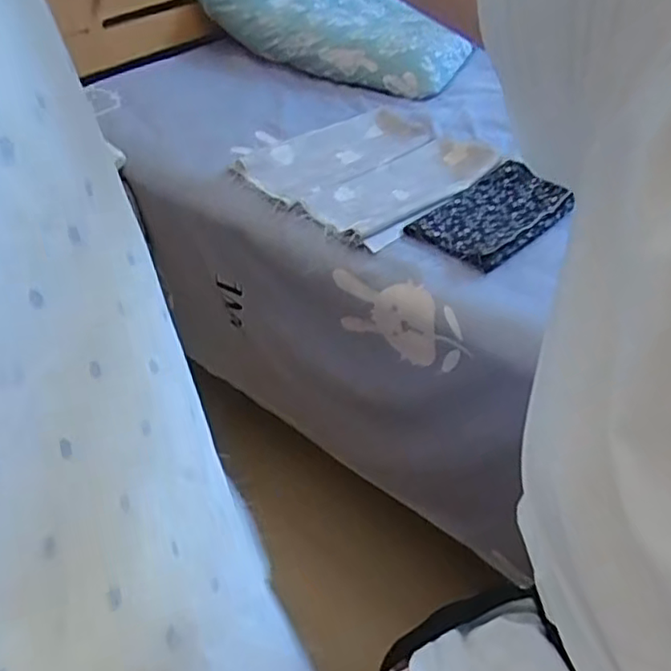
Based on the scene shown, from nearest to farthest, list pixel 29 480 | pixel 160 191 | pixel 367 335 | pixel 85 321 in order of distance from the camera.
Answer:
pixel 29 480
pixel 85 321
pixel 367 335
pixel 160 191

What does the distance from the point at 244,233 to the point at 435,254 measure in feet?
0.745

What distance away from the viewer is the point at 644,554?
0.232m

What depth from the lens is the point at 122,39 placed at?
0.935 metres

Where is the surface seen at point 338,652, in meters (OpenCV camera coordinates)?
(0.003, 0.382, 0.778)

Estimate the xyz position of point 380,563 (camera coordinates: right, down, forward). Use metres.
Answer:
(0.059, 0.294, 0.830)

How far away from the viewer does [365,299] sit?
2.121ft

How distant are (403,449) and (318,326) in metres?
0.171

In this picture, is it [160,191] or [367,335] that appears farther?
[160,191]

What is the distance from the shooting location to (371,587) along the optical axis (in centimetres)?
81.7

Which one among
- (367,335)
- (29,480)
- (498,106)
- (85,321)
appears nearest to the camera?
(29,480)

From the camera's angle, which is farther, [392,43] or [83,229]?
[392,43]

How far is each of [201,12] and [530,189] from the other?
0.601 metres

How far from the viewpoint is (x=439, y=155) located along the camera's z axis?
0.808m

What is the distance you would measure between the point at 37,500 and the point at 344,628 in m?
0.651

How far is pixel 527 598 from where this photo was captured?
42.3 cm

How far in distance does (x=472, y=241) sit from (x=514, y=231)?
5.0 centimetres

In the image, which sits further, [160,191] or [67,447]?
[160,191]

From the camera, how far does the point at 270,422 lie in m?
0.871

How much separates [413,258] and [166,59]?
59.2cm

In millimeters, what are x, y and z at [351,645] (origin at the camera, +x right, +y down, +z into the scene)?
(20, 377, 783)

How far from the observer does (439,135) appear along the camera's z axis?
33.02 inches

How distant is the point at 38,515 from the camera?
8.91 inches
